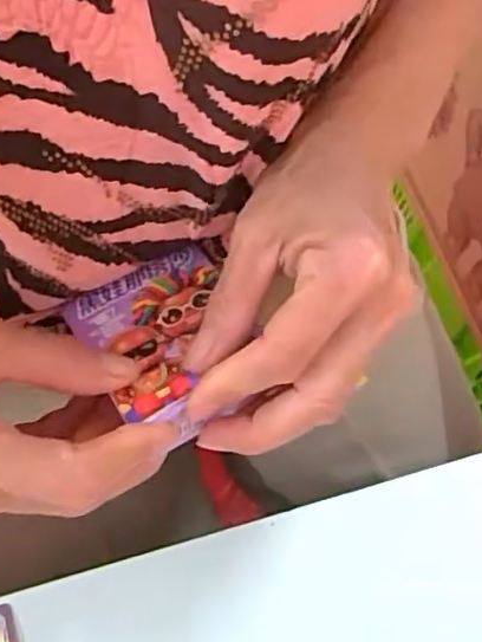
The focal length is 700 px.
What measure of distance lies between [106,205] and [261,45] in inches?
3.35

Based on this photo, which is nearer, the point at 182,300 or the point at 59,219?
the point at 59,219

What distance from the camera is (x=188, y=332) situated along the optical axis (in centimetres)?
28.3

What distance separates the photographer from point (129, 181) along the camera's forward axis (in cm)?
25.8

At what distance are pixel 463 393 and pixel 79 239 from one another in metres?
0.321

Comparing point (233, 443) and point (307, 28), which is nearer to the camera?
point (307, 28)

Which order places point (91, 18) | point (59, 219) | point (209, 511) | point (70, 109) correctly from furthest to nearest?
1. point (209, 511)
2. point (59, 219)
3. point (70, 109)
4. point (91, 18)

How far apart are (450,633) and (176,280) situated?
20.9cm

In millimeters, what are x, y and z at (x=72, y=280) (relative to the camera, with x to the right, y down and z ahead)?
(-67, -16, 283)

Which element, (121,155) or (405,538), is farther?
(405,538)

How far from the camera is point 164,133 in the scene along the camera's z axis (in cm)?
24.2

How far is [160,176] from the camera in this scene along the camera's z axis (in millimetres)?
259

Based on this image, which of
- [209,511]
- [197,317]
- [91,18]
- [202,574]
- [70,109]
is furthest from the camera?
[209,511]

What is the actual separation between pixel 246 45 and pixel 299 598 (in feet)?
0.804

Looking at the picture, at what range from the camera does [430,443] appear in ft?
1.541

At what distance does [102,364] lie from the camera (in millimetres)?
263

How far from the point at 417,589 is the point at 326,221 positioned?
0.639 feet

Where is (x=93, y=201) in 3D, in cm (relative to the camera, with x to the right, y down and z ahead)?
(-5.4, -4.4, 25.9)

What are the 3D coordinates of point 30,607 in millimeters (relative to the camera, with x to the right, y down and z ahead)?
(-99, 134, 326)

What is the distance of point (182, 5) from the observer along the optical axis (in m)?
0.202

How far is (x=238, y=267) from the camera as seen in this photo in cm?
26.3

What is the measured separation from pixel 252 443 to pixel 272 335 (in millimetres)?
44

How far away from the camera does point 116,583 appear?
330 millimetres
